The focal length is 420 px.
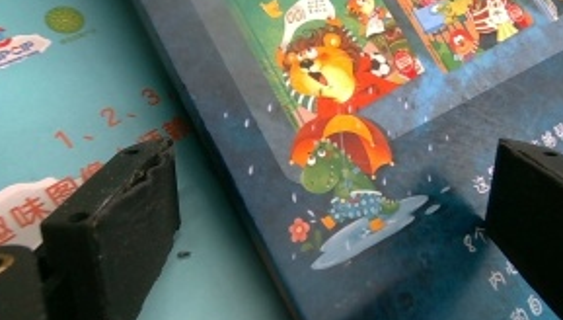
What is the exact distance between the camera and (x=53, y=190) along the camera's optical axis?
0.098 m

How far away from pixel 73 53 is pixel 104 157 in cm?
3.3

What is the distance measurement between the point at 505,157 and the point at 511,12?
0.207ft

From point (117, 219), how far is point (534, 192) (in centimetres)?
7.4

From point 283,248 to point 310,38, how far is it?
50 mm

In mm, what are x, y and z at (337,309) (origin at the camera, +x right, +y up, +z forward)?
(13, -33, 95)

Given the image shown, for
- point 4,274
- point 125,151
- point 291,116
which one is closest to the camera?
point 4,274

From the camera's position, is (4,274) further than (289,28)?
No

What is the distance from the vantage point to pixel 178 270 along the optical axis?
98mm

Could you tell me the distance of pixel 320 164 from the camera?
0.336 feet

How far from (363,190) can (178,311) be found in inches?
1.99

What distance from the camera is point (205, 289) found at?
0.321ft

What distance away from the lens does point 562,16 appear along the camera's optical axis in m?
0.130

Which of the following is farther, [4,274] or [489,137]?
[489,137]

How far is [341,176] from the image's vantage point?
10.3 cm

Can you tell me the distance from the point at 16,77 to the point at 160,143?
0.170 ft

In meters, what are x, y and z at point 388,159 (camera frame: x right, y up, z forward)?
(0.027, 0.000, 0.107)

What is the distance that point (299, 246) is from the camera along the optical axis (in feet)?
0.318

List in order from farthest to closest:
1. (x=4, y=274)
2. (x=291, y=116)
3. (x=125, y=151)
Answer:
(x=291, y=116)
(x=125, y=151)
(x=4, y=274)

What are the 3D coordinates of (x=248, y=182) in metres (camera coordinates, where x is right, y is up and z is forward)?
(-0.007, -0.005, 0.097)

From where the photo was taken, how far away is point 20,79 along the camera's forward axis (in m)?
0.107

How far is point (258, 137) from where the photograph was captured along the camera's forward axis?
100 mm

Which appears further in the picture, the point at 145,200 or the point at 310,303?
the point at 310,303
